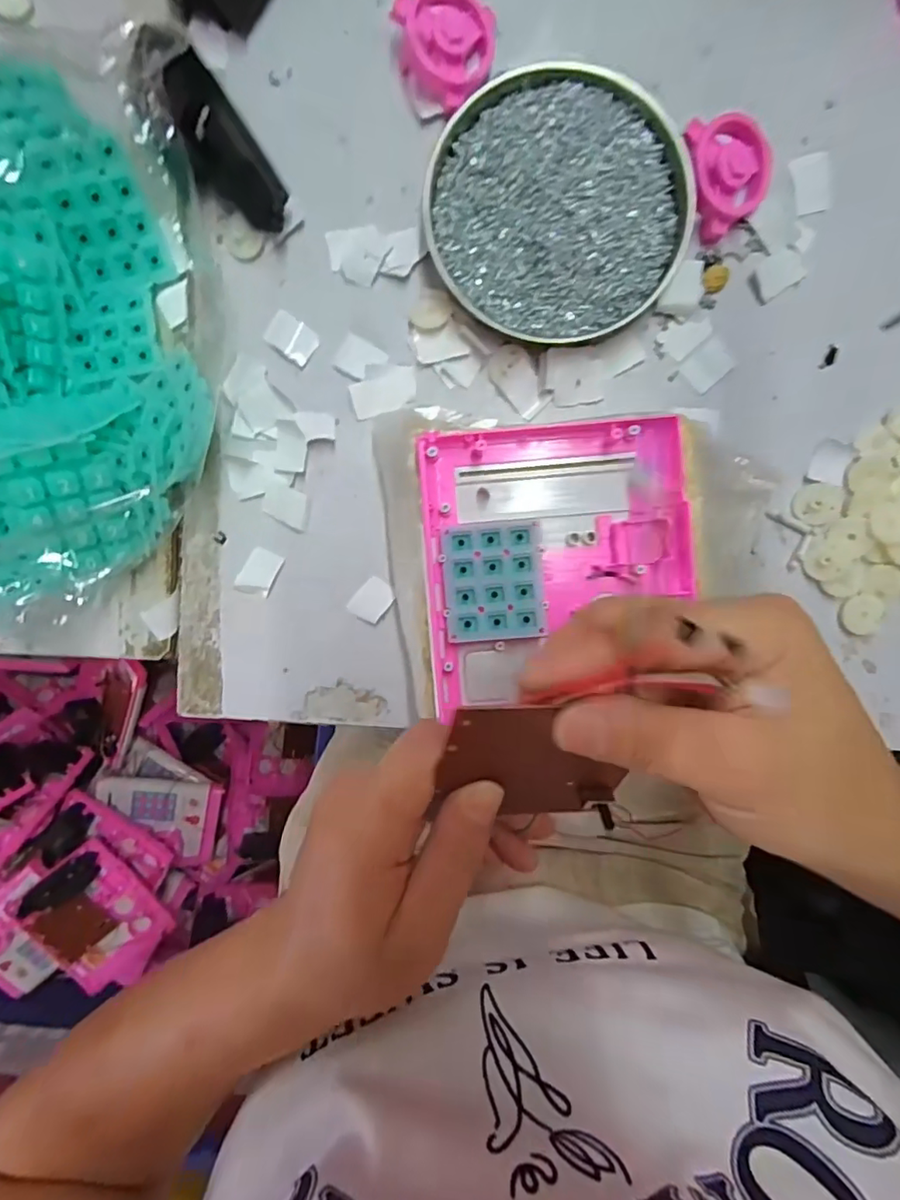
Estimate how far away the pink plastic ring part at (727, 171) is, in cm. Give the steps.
Edges: (696, 119), (715, 245)
Actual size: about 6.8 cm
Size in the image = sqrt((715 - 696)^2 + (245 - 119)^2) = 127 px
Focal length: about 550 px
Distance = focal length * actual size / size in the image = 550 * 6.8 / 127 = 29.4 cm
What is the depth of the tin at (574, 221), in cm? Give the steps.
Edges: (559, 62), (559, 347)
Actual size: about 15.3 cm
Size in the image = 347 - 62 = 285 px
Distance = focal length * actual size / size in the image = 550 * 15.3 / 285 = 29.5 cm
